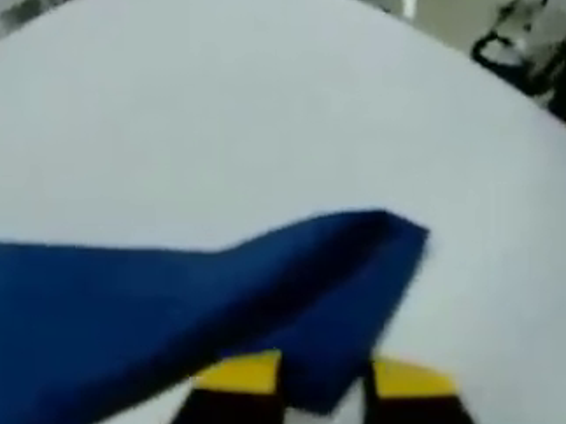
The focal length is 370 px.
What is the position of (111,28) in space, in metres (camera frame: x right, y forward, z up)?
(-0.253, 0.439, 0.255)

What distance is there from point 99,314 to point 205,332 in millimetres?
53

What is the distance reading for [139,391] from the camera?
4.97 inches

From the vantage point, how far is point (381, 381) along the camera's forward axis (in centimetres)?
9.4

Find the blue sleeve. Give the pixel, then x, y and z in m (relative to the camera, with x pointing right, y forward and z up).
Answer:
(142, 310), at (-0.060, 0.145, -0.042)

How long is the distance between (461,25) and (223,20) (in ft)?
7.363

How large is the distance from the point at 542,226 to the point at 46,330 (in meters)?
0.242

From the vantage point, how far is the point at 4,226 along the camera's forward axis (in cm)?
20.6

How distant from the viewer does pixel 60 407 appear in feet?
0.392

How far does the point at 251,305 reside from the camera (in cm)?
14.1

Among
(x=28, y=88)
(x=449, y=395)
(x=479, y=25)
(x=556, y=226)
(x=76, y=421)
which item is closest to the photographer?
(x=449, y=395)

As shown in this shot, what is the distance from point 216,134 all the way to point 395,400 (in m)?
0.187

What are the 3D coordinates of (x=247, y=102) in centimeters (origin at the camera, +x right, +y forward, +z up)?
(-2.5, 24.4, 7.5)

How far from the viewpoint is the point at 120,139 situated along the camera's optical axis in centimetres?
24.3

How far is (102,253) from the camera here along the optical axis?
0.571ft

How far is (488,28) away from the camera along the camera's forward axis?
190.7 cm

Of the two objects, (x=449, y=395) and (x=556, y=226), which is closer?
(x=449, y=395)

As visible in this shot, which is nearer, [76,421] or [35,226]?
[76,421]
